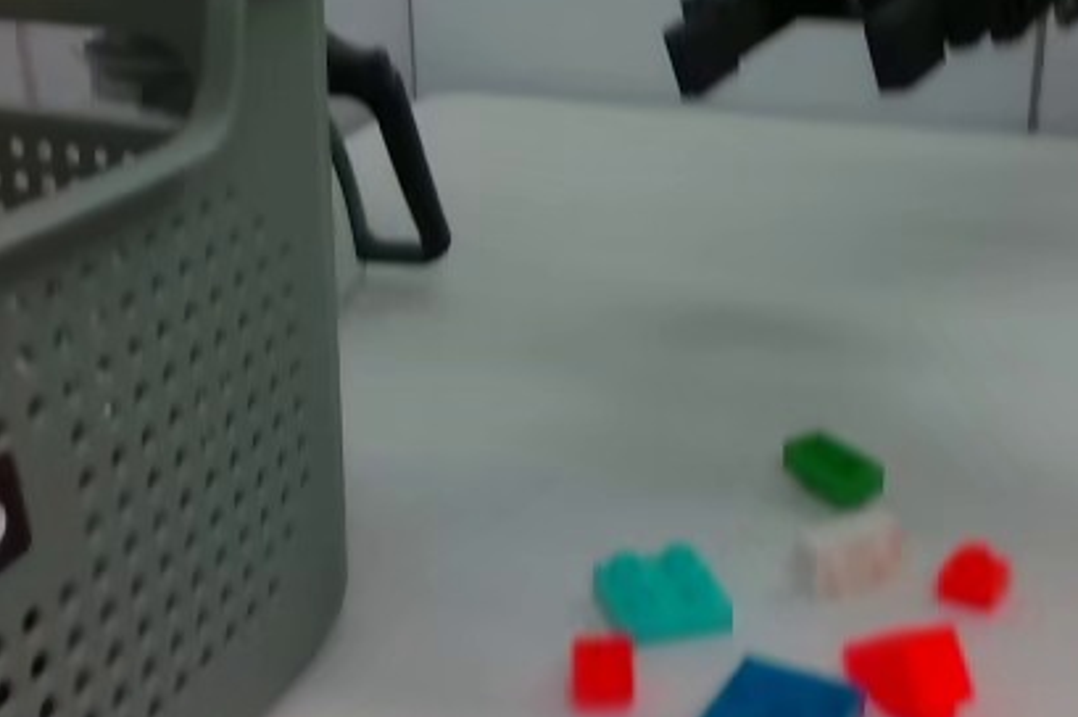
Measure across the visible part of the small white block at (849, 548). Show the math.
Real size ≈ 2.0 cm
Opposite edges: (839, 519), (863, 588)
Apparent size = √((863 − 839)² + (588 − 519)²) = 73 px
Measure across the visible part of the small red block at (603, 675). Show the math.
Real size ≈ 1.7 cm
Opposite edges: (603, 639), (603, 707)
Apparent size = 707 − 639 = 68 px
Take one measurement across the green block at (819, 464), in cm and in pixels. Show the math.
Real size ≈ 3.4 cm
Opposite edges: (785, 446), (878, 496)
Apparent size = √((878 − 785)² + (496 − 446)²) = 106 px
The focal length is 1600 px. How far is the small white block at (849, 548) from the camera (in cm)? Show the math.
Depth = focal length × real size / apparent size = 1600 × 2.0 / 73 = 43.8 cm
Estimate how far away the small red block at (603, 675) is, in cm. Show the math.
Depth = focal length × real size / apparent size = 1600 × 1.7 / 68 = 40.0 cm
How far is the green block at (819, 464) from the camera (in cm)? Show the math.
Depth = focal length × real size / apparent size = 1600 × 3.4 / 106 = 51.3 cm
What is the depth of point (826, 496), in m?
0.501
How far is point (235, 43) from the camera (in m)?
0.332
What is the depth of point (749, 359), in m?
0.607
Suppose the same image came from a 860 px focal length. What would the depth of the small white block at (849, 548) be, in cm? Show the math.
Depth = focal length × real size / apparent size = 860 × 2.0 / 73 = 23.6 cm
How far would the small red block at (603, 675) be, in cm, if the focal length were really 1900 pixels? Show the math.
Depth = focal length × real size / apparent size = 1900 × 1.7 / 68 = 47.5 cm
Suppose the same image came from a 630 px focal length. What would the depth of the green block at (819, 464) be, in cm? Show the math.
Depth = focal length × real size / apparent size = 630 × 3.4 / 106 = 20.2 cm
